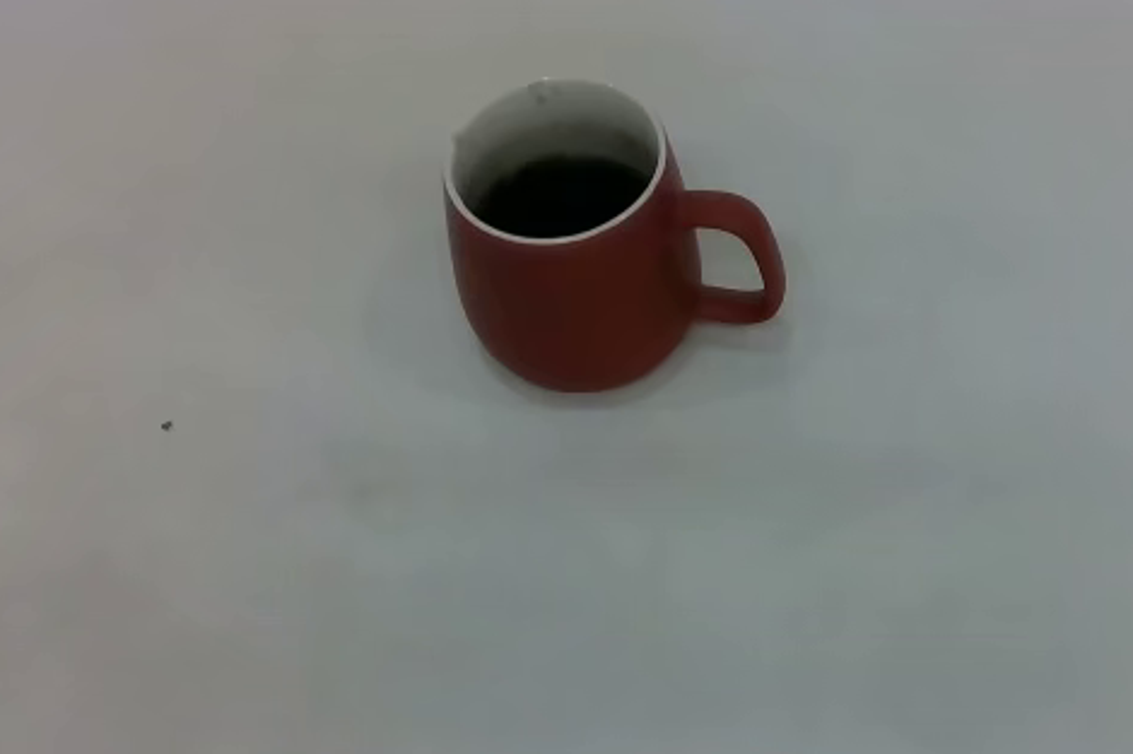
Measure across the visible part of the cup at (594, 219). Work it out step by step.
Real size ≈ 11.1 cm
Edges: (533, 85), (660, 363)
Apparent size = √((660 - 533)² + (363 - 85)²) = 306 px
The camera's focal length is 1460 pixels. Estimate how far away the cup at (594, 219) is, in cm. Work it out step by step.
Depth = focal length · real size / apparent size = 1460 · 11.1 / 306 = 53.0 cm
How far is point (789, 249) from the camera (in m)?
0.61
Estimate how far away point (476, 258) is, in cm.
51.8
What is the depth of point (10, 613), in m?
0.53
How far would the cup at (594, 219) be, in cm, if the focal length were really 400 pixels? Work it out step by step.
Depth = focal length · real size / apparent size = 400 · 11.1 / 306 = 14.5 cm
